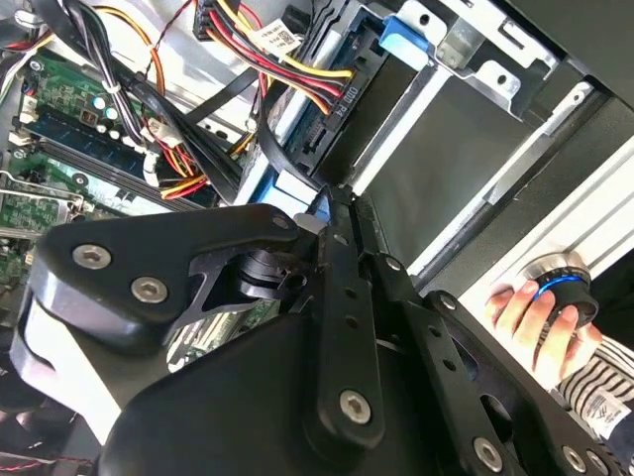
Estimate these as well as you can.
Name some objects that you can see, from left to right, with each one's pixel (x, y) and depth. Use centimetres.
- green circuit board: [43, 210]; 32.1 cm
- green circuit board: [60, 84]; 26.6 cm
- multicolored cable bundle: [231, 29]; 14.2 cm

